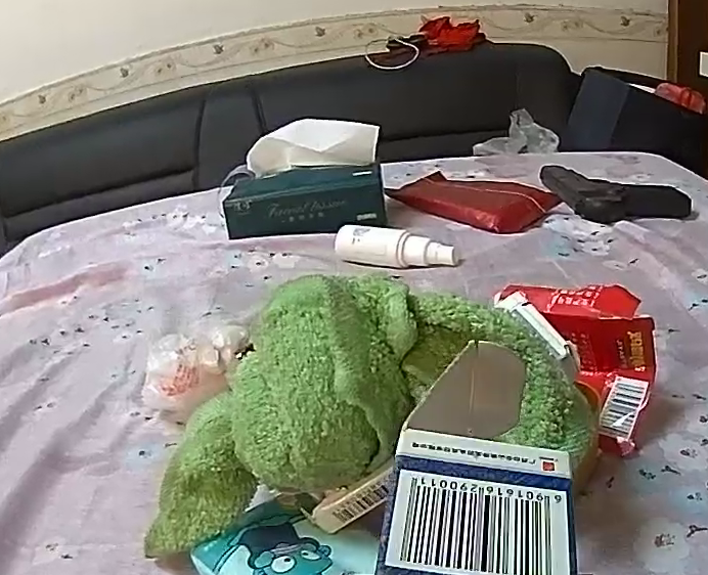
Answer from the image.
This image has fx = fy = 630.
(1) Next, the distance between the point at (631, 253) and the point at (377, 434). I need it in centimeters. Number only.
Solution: 34.3
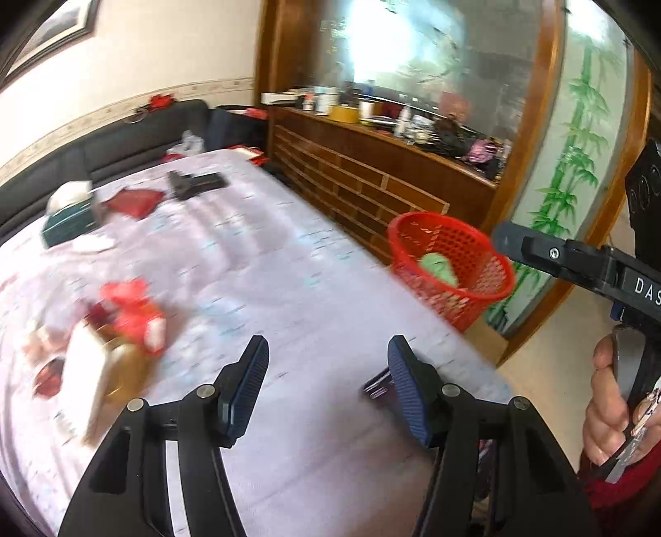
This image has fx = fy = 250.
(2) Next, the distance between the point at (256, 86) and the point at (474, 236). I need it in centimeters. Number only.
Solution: 149.8
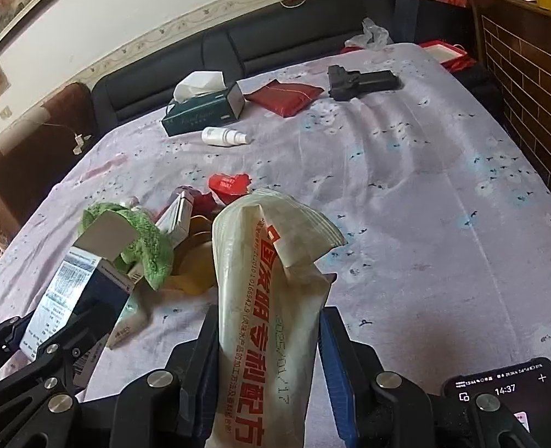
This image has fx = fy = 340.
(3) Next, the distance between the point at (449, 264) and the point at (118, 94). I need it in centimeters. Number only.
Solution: 197.5
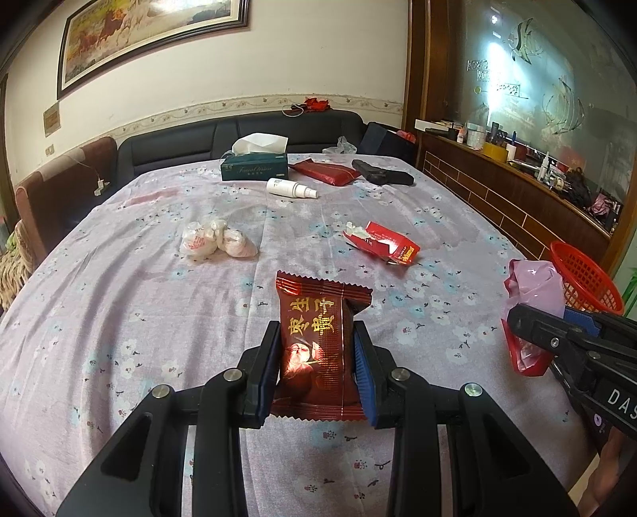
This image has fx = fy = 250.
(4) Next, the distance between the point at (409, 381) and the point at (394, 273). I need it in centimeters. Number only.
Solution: 20.3
